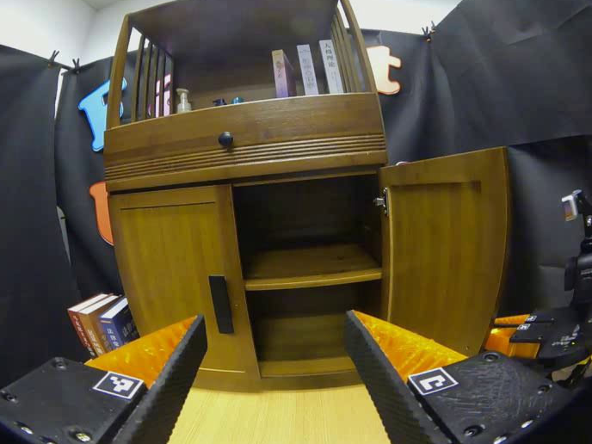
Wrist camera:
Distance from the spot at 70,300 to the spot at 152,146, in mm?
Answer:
about 905 millimeters
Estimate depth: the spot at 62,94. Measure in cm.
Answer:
about 75.3 centimeters
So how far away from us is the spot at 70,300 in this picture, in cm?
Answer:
about 78.9 centimeters
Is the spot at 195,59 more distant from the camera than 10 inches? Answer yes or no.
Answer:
yes
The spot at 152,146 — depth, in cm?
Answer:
about 43.3 centimeters
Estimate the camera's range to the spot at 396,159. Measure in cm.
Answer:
about 96.1 centimeters
